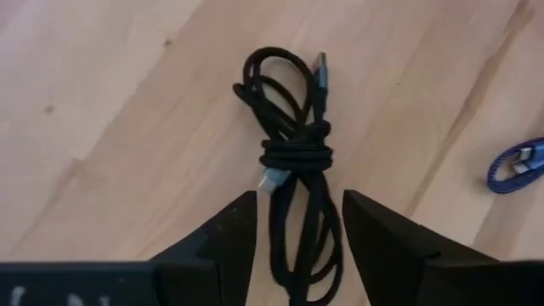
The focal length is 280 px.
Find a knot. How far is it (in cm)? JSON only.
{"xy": [301, 154], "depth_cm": 15.6}
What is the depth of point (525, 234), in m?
0.184
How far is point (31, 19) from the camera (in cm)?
17.3
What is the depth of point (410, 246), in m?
0.062
